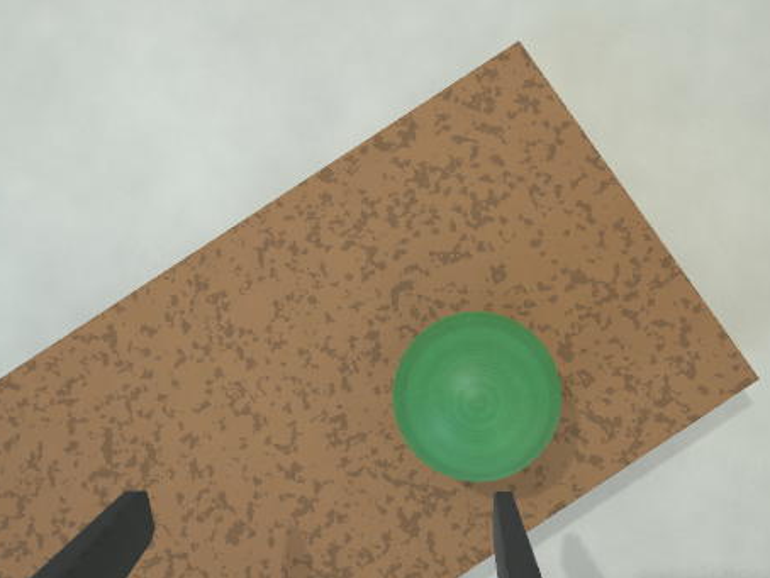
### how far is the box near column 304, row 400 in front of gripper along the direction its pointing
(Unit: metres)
Roughly 0.05 metres

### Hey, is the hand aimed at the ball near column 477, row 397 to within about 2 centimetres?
No

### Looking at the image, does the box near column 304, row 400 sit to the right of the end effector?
No

